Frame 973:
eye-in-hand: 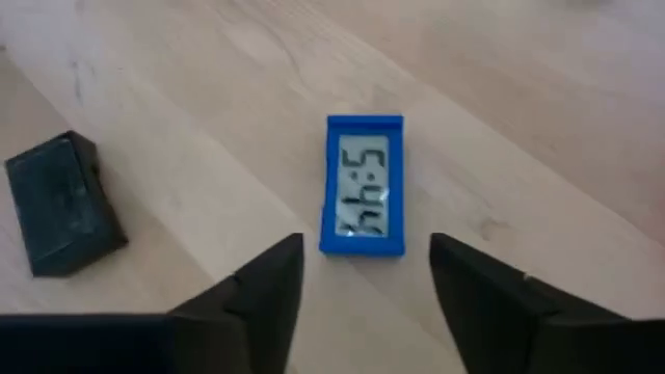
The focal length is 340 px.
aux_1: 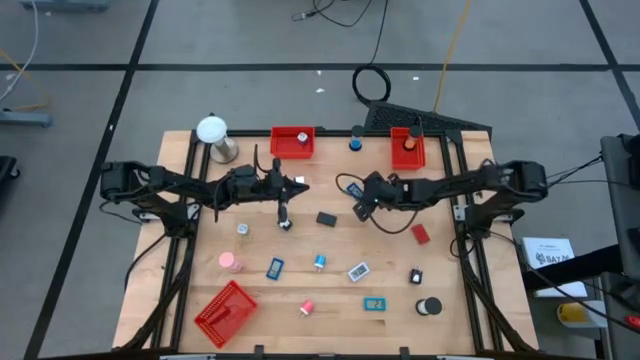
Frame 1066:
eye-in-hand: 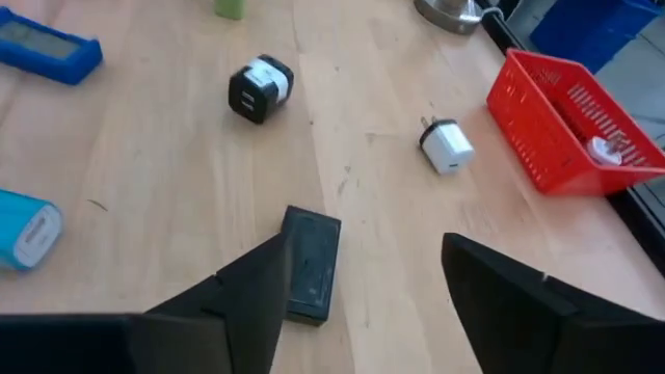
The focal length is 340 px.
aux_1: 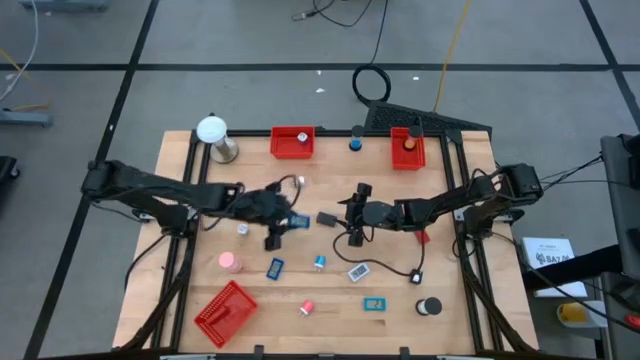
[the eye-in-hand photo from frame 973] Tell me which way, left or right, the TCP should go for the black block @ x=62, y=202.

left

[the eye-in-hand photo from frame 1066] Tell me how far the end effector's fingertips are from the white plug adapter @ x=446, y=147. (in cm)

18.2

